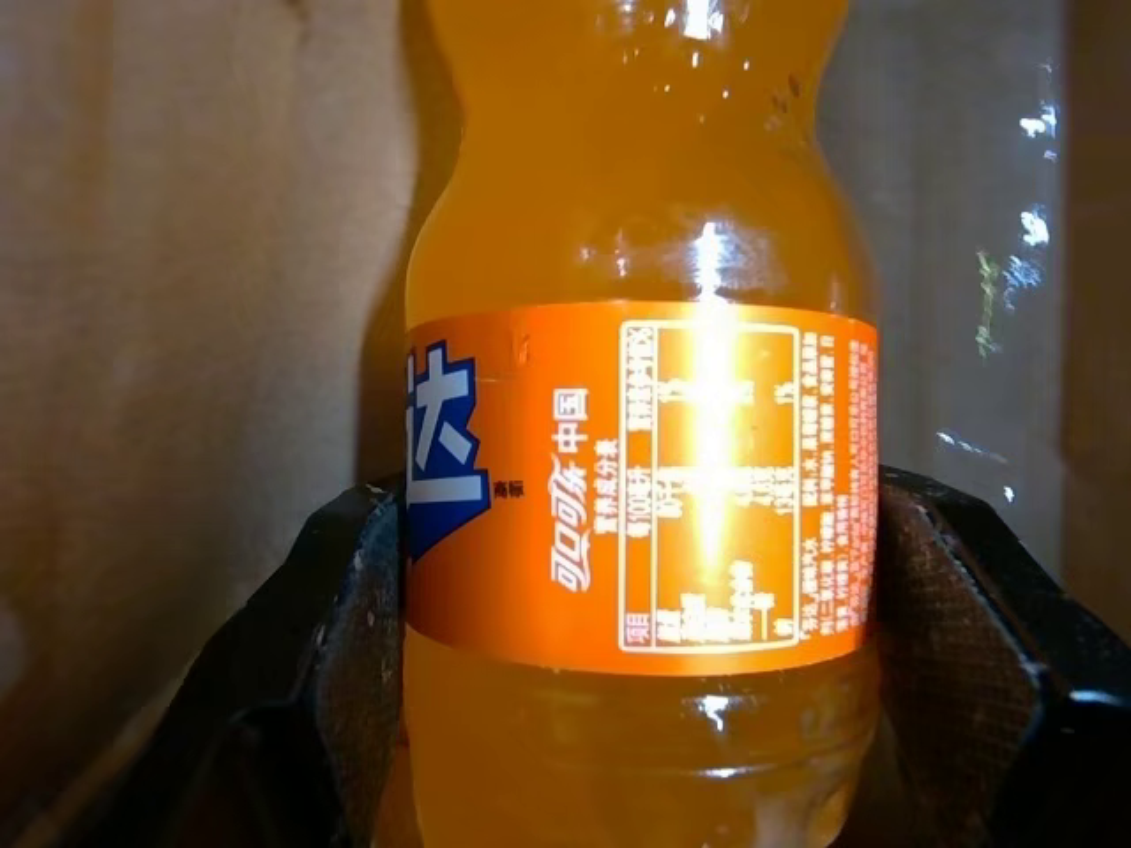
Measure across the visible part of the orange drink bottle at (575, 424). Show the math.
True size ~ 5.4 cm
Opposite edges: (407, 424), (875, 424)
Apparent size = 875 - 407 = 468 px
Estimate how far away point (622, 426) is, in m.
0.069
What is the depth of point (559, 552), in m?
0.069
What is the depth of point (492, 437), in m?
0.073
